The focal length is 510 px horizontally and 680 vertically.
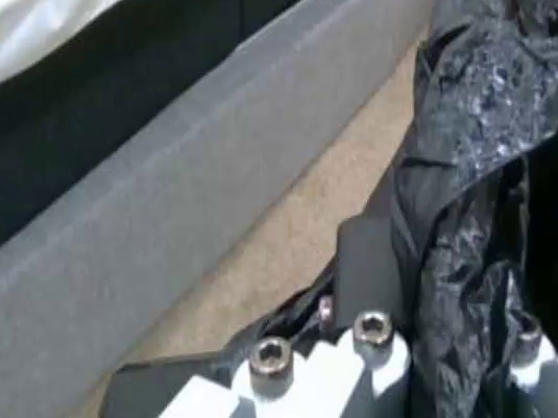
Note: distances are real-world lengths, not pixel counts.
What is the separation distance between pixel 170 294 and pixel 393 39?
1.624ft

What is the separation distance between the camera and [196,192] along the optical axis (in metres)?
0.569

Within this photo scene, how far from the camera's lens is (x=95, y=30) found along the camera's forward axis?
16.83 inches

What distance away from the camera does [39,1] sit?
1.078 ft

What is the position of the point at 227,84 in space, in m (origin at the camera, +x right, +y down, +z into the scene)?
(-0.052, -0.101, 0.569)

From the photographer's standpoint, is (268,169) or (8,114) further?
(268,169)

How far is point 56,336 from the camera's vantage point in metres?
0.488

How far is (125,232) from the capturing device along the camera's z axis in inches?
19.99

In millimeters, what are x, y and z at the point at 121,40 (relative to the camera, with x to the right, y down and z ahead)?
(-128, -106, 453)

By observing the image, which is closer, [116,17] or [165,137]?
[116,17]

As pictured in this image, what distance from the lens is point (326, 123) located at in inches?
29.64

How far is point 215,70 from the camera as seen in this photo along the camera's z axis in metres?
0.571

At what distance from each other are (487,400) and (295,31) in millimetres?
577

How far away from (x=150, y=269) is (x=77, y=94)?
168 millimetres

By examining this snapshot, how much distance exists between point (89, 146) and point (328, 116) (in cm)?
36.6

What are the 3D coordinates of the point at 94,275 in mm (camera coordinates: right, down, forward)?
(-163, 45, 495)

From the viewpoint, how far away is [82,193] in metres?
0.469

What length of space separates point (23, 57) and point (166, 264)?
25.9 cm

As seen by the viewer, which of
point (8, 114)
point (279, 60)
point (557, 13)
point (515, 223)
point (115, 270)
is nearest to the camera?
point (515, 223)

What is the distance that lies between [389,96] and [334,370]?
0.810 metres

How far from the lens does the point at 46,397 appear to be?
0.508m

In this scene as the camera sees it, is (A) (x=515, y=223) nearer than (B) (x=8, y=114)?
Yes

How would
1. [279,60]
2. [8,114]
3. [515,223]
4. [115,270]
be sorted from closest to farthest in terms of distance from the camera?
1. [515,223]
2. [8,114]
3. [115,270]
4. [279,60]
